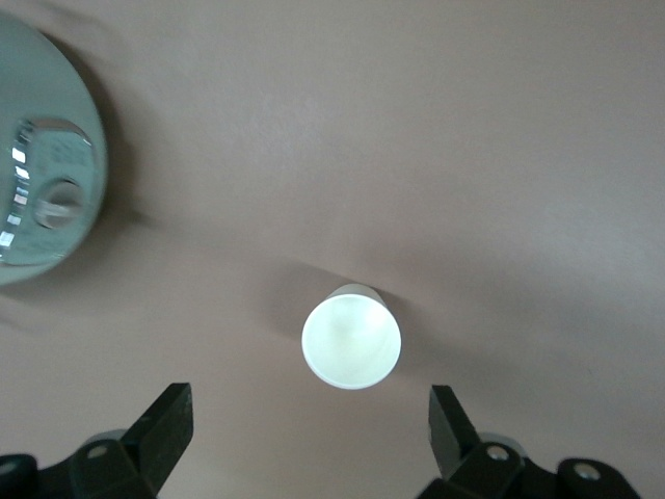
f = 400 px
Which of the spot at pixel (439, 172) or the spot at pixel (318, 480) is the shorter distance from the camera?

the spot at pixel (439, 172)

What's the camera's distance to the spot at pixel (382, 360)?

about 31.8 cm

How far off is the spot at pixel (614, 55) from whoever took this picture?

about 34.2 cm

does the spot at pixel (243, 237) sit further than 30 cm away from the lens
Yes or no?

yes

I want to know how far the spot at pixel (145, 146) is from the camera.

about 38.6 cm

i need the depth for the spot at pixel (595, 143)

about 35.4 cm

